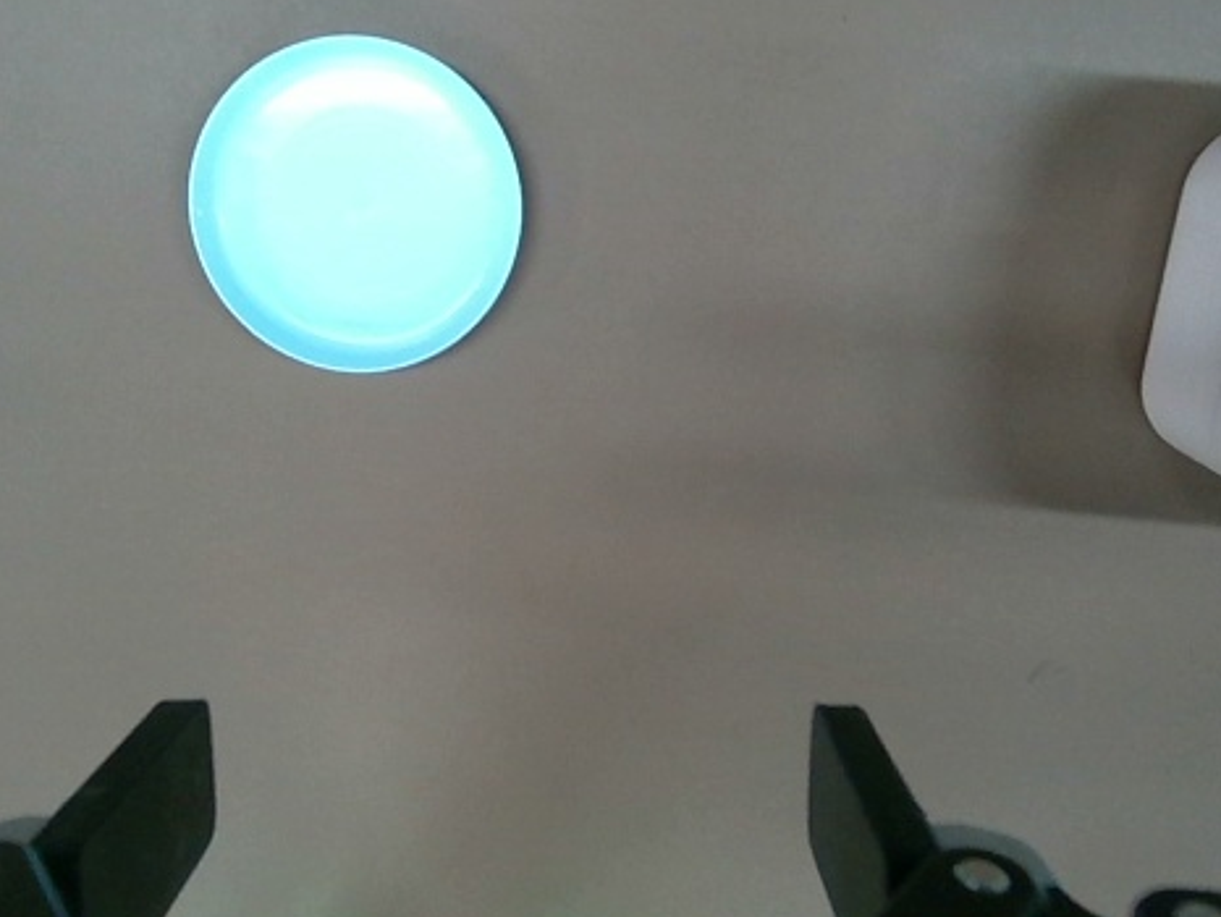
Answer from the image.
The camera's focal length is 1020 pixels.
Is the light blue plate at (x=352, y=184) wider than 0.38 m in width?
nope
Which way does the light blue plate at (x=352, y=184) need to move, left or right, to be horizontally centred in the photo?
right
